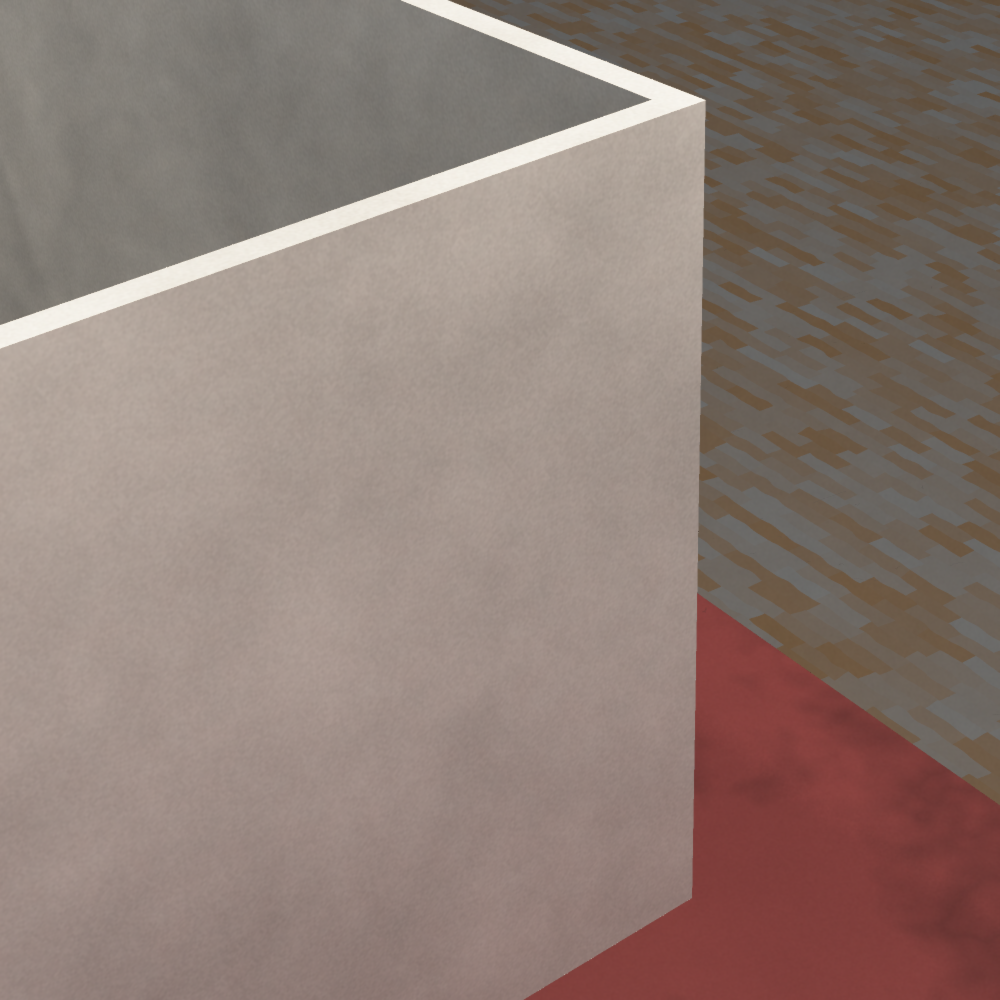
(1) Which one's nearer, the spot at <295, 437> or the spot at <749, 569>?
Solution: the spot at <295, 437>
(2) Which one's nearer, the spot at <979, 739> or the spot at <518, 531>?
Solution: the spot at <518, 531>
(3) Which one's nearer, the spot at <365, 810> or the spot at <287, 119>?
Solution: the spot at <365, 810>
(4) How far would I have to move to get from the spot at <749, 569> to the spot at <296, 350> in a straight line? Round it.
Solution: about 193 cm
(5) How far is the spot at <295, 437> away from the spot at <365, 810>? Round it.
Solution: about 8 cm
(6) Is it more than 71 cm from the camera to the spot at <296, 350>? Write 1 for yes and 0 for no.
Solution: 0
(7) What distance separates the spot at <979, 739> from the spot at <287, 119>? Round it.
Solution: about 163 cm
